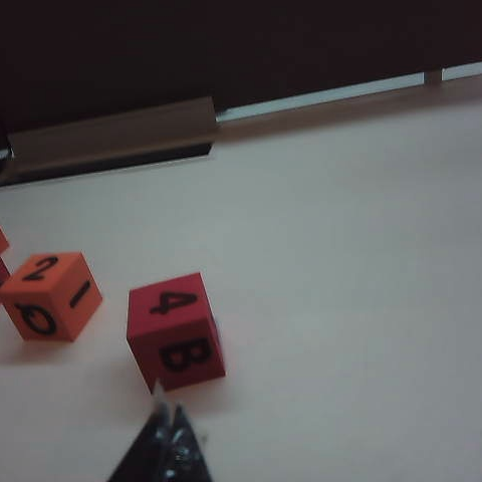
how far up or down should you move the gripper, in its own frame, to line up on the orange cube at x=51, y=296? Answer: down by 13.6 cm
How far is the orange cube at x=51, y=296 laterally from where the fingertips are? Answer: left by 11.7 cm
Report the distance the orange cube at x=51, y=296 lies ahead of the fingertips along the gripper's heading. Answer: about 20.8 cm
